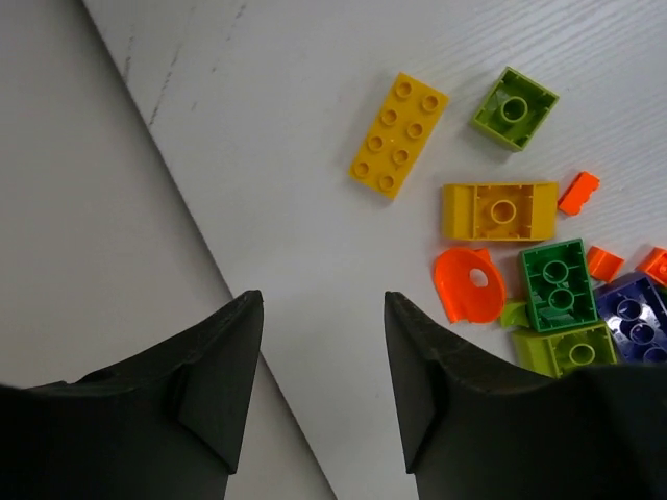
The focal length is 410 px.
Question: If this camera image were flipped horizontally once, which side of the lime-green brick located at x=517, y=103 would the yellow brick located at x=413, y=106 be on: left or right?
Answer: right

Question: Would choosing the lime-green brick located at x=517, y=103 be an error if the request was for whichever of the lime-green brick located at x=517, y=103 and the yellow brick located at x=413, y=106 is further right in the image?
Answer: no

